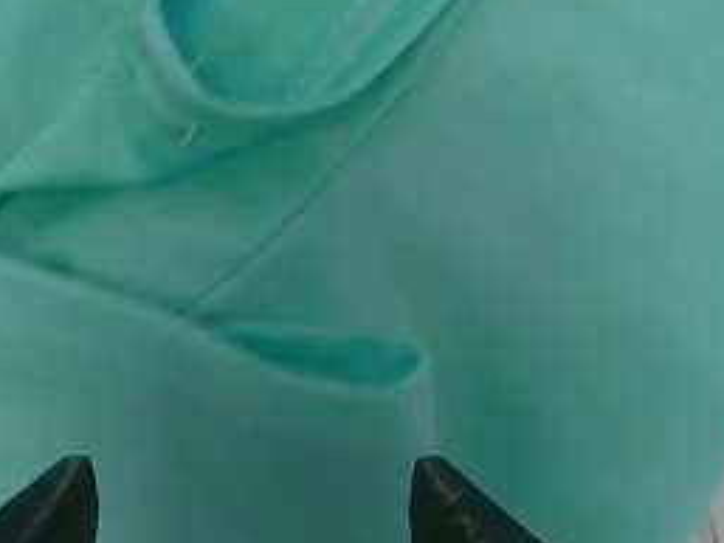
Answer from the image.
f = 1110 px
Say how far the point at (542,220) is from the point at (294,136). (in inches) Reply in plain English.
roughly 1.7 inches
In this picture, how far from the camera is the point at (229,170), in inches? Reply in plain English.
Somewhere near 7.4 inches.
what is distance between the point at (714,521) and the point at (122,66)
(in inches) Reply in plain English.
It comes to 4.9 inches.
